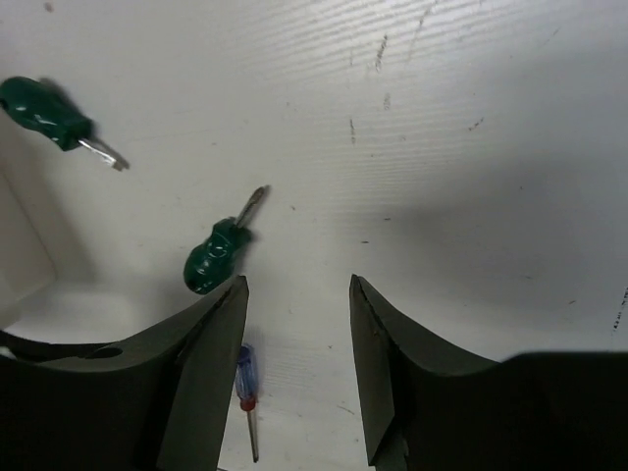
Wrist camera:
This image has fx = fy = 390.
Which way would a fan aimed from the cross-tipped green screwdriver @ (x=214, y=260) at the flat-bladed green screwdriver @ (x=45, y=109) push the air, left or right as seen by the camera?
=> left
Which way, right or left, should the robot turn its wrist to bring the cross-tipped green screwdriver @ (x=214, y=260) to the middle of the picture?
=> left
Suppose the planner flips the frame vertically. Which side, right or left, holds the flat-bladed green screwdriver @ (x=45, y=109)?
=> left
